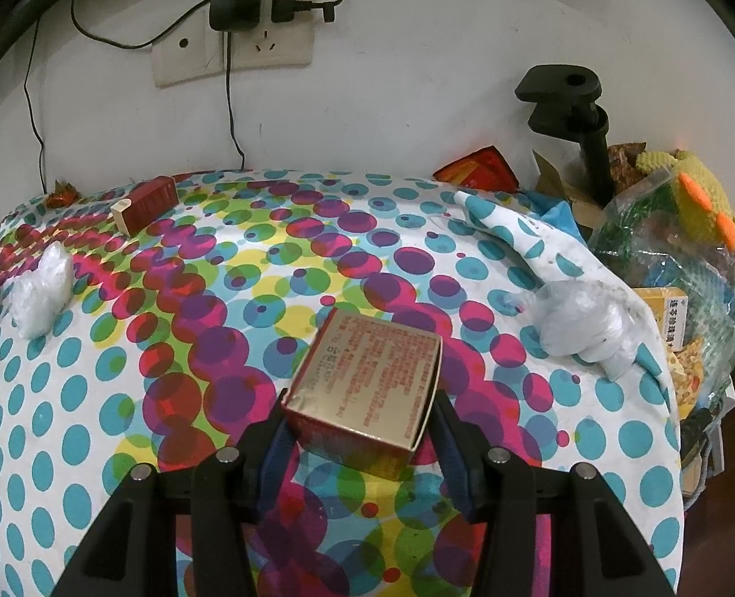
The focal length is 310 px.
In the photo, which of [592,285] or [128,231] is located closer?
[592,285]

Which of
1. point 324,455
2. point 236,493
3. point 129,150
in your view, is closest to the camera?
point 236,493

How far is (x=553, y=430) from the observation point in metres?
0.124

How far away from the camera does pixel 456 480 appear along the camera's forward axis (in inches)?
2.87

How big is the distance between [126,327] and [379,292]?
162mm

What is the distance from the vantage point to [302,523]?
93 mm

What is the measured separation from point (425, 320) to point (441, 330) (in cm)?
1.1

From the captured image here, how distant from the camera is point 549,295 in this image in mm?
158

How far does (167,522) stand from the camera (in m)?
0.050

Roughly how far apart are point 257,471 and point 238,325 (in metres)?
0.105

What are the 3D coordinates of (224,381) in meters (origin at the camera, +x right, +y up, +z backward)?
(-0.069, -0.040, -0.133)

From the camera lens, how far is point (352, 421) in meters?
0.084

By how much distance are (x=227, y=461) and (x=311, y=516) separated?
0.052 meters

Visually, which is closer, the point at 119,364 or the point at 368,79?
the point at 119,364

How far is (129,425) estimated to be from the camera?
10.7 cm

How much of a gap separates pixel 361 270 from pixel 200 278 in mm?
107

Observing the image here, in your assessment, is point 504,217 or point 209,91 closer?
point 504,217

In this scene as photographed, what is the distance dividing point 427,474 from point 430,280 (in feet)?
0.391

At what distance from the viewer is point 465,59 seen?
0.211 m

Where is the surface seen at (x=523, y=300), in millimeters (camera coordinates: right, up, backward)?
(105, -1, -188)

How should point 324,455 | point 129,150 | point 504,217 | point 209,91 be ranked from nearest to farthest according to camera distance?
point 324,455
point 504,217
point 209,91
point 129,150

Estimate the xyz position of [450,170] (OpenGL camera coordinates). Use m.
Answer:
(0.087, 0.135, -0.294)

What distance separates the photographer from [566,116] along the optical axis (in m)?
0.195
